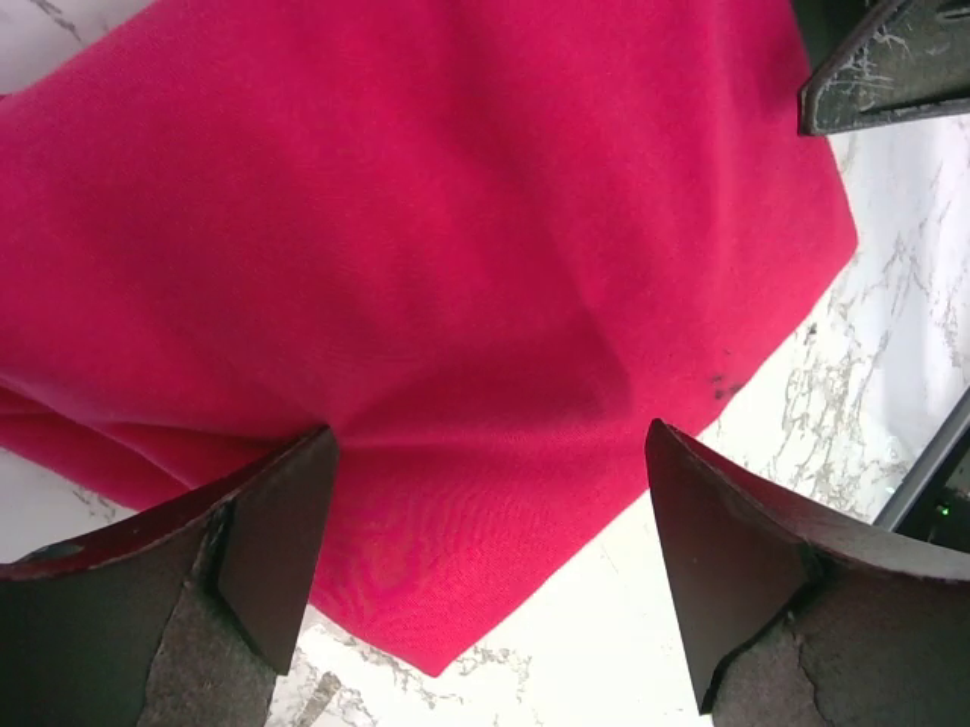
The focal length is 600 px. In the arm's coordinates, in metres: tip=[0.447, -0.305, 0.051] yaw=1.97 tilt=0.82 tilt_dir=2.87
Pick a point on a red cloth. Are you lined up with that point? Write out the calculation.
Red cloth: pixel (487, 235)
Going straight down, the gripper lands at: (478, 434)
Error right in the image ~ 0.003 m
Error up in the image ~ 0.050 m
Image right, in the arm's axes = (cos(yaw), sin(yaw)) = (cos(1.97), sin(1.97)) = (-0.389, 0.921)
Image up, in the arm's axes = (-sin(yaw), cos(yaw)) = (-0.921, -0.389)
Move = error right * image right + error up * image up = 0.003 * (-0.389, 0.921) + 0.050 * (-0.921, -0.389) = (-0.047, -0.017) m
Goal = tip + move = (0.447, -0.305) + (-0.047, -0.017) = (0.400, -0.322) m
Distance to move = sqrt((-0.047)**2 + (-0.017)**2) = 0.050 m
Lined up (within 0.02 m)? 0.050 >= 0.02, so no
